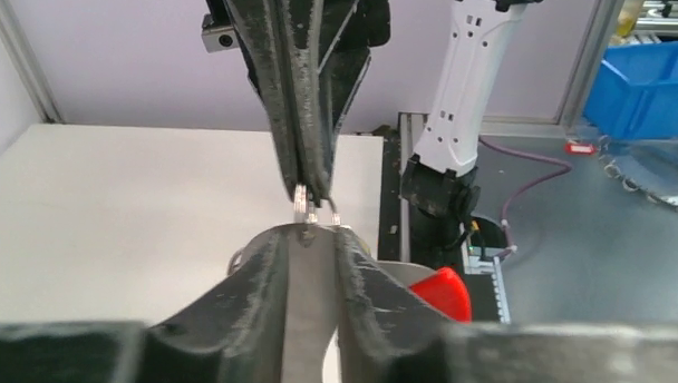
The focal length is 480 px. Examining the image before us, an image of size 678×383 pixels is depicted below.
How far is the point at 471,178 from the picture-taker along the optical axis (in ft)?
1.903

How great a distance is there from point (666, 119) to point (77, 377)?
3.199 feet

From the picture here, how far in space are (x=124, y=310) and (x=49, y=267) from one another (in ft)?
0.494

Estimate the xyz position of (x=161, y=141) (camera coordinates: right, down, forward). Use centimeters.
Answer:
(-33.3, -9.3, 87.8)

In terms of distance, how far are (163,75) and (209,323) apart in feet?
3.013

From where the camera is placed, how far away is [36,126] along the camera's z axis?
3.042 feet

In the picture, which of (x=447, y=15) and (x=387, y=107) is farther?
(x=387, y=107)

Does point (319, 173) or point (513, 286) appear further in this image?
point (513, 286)

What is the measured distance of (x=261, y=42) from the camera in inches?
5.42

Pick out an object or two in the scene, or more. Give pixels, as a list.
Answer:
- wire rings (300, 203)

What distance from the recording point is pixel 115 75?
91.1 cm

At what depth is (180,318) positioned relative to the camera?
0.257 ft

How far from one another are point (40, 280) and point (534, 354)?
2.482 ft

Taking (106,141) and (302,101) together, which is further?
(106,141)

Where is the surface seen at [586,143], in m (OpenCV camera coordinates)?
(0.428, -0.085, 0.848)

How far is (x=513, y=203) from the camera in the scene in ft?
2.432

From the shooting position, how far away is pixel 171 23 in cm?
83.0

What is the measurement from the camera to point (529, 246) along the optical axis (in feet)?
2.228
